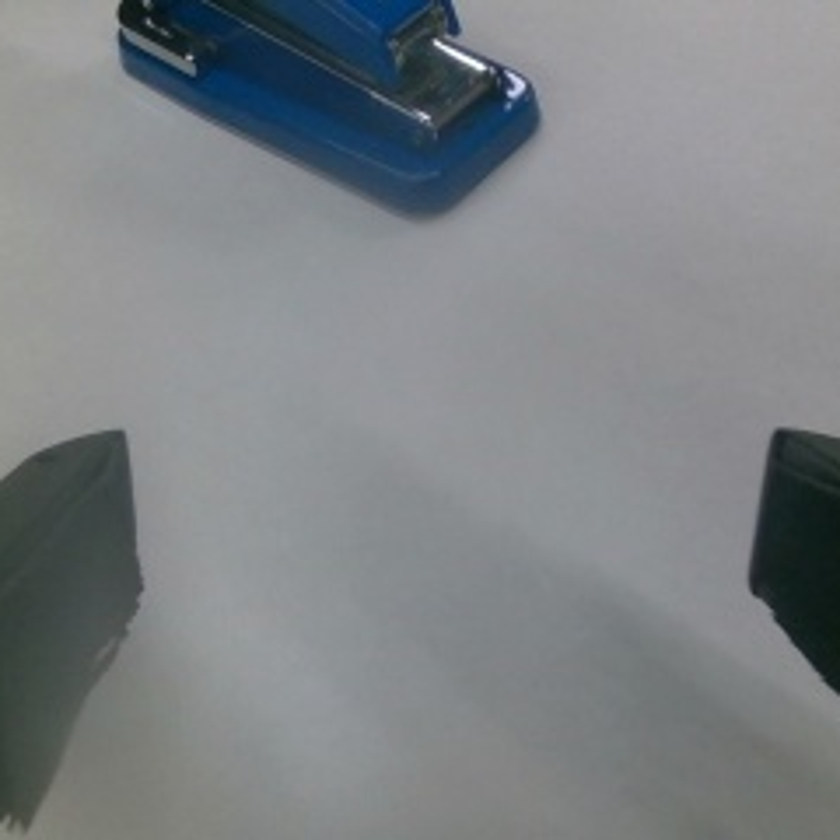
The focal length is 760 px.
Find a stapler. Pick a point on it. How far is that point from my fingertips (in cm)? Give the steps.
Where the fingertips would meet: pixel (433, 463), depth ≈ 11.2 cm
Stapler: pixel (341, 78), depth ≈ 18.8 cm
Ahead = object depth - fingertip depth = 18.8 - 11.2 = 7.6 cm
Right of the fingertips ≈ -1.7 cm
Down from the fingertips ≈ -9.1 cm
Total distance = sqrt(ahead^2 + right^2 + down^2) = sqrt(7.6^2 + (-1.7)^2 + (-9.1)^2) = 12.0 cm
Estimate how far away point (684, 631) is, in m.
0.13
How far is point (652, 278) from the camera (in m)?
0.17
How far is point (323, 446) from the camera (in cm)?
15.8
